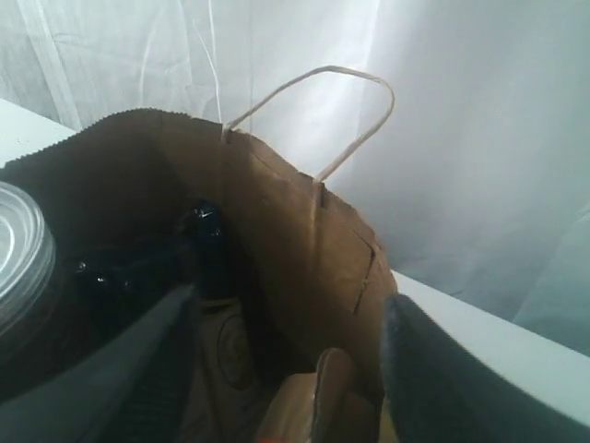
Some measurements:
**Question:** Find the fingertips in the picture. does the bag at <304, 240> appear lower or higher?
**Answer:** higher

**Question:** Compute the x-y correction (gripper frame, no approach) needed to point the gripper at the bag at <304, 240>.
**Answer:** 0.7 cm right and 3.0 cm down

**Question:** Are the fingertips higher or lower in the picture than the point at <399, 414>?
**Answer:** higher

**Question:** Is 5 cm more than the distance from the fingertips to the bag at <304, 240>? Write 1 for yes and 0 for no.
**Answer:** 0

